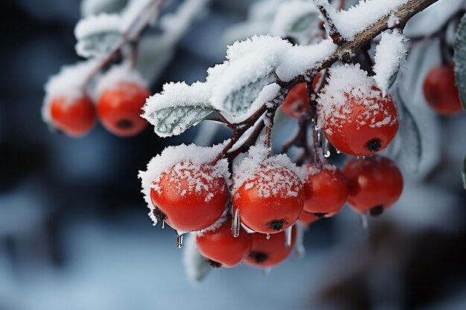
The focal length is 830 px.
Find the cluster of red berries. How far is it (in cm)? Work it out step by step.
Location: (266, 205)
Opposite edges: (157, 218), (400, 187)
Size in pixels = √((400 − 157)² + (218 − 187)²) = 245 px
Physical size ≈ 3.2 cm
Distance from the camera = focal length × physical size ÷ size in pixels = 830 × 3.2 ÷ 245 = 10.8 cm
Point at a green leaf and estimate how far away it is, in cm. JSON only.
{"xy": [177, 118], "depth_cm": 10.7}
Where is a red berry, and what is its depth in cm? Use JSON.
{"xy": [362, 123], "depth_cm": 10.4}
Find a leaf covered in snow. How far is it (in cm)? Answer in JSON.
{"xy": [178, 108], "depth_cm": 10.6}
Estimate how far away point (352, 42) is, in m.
0.106
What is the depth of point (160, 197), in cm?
10.7
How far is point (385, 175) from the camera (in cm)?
12.5
